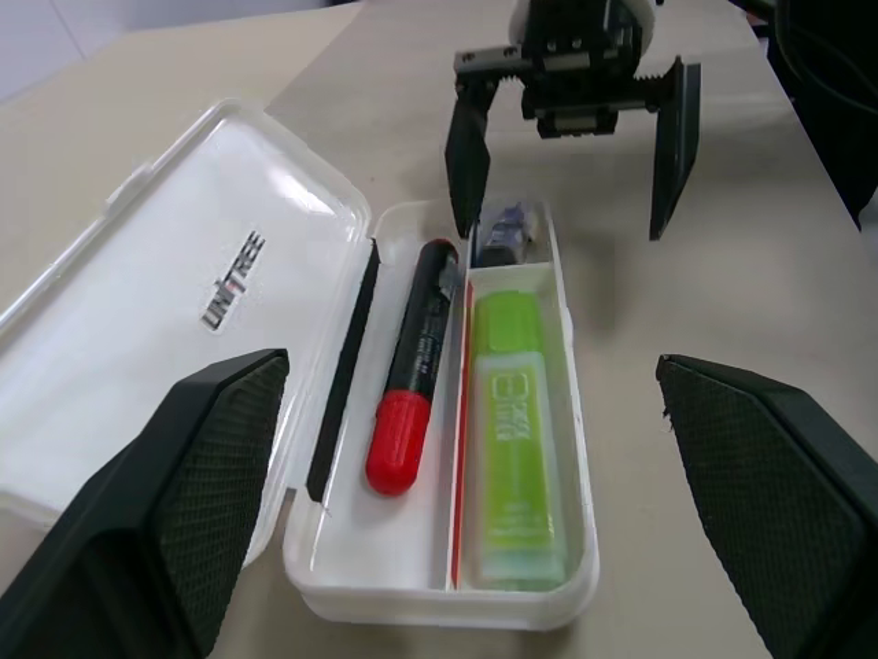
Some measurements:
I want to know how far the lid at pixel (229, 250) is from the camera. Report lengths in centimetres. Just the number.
19.1

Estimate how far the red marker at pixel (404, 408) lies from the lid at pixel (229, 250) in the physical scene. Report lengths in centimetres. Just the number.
8.3

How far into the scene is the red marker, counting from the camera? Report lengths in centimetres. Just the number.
19.5

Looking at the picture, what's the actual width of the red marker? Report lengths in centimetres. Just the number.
1.8

